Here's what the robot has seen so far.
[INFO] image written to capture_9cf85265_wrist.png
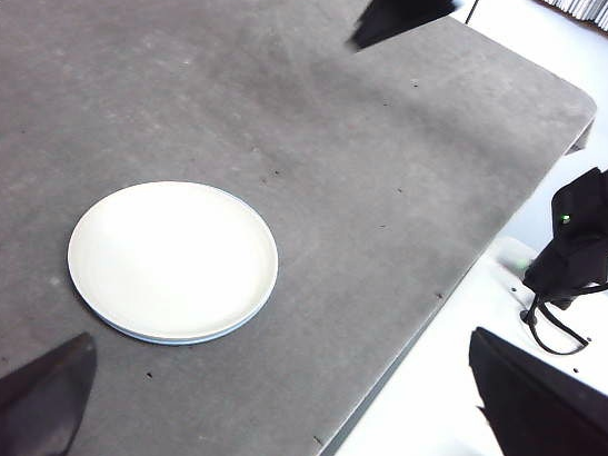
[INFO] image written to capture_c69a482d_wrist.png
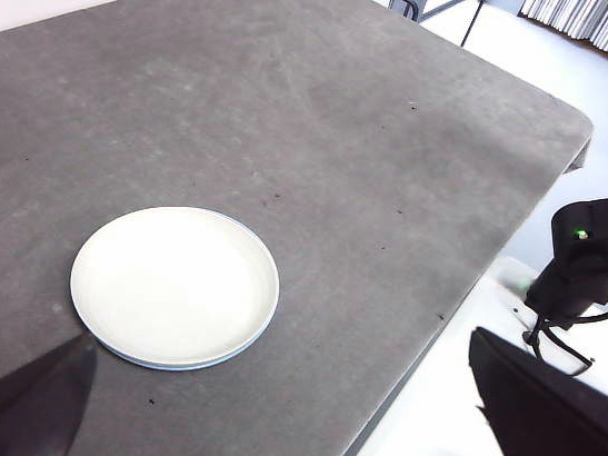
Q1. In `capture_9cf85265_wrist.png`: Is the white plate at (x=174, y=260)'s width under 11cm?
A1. No

